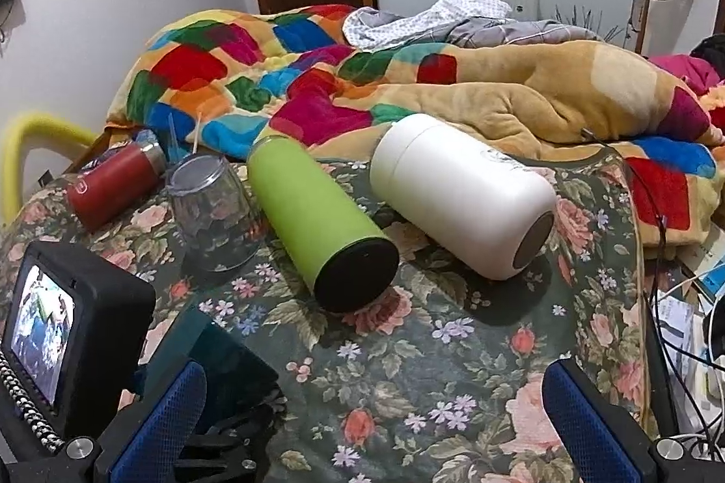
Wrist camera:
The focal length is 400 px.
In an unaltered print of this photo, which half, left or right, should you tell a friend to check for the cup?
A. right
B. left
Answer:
B
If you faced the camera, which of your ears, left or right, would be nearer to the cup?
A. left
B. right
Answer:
B
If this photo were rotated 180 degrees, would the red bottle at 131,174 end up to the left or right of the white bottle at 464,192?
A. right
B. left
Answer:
A
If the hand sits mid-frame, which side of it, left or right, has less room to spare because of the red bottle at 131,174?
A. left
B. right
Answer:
A
